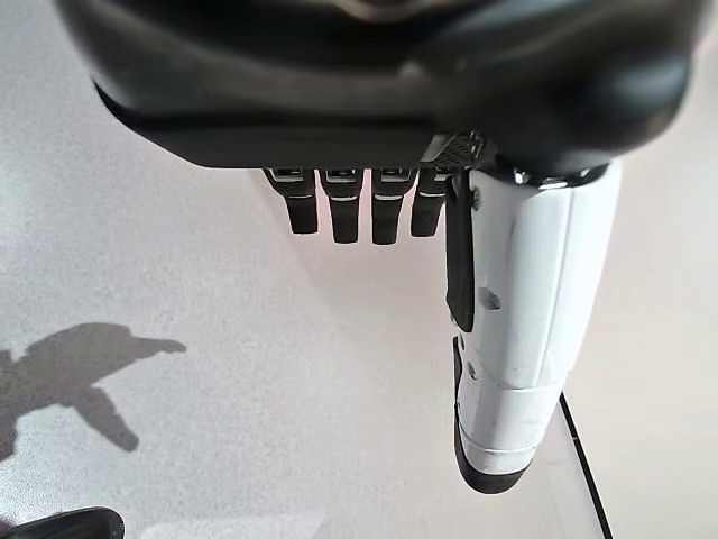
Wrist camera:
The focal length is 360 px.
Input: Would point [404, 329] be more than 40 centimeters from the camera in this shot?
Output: yes
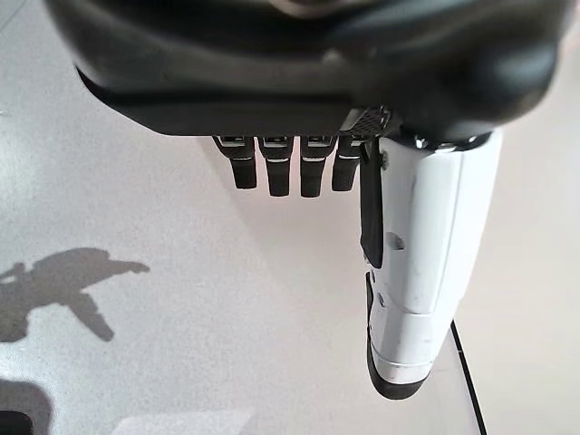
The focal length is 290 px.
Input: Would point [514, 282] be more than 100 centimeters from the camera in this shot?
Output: yes
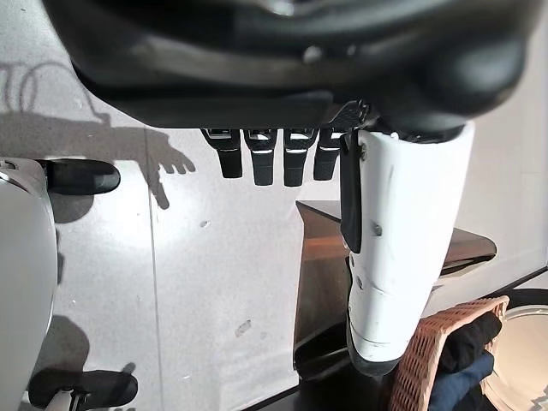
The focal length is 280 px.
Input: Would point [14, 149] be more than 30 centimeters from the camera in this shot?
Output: yes
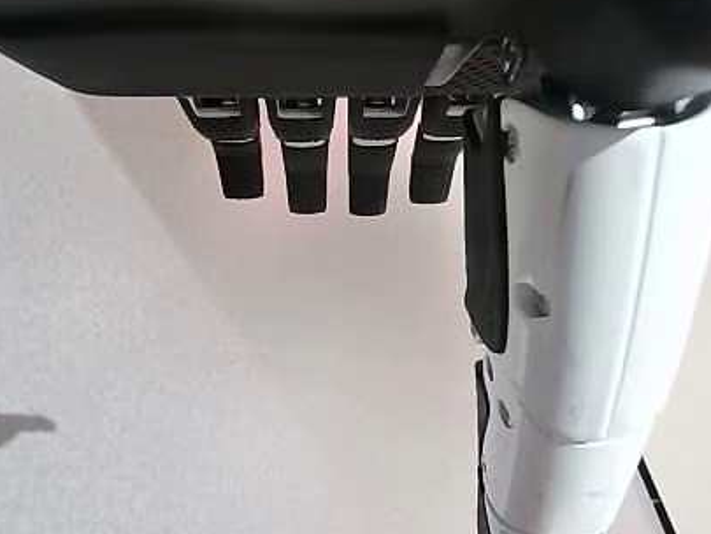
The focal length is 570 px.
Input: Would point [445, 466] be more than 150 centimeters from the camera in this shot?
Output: no
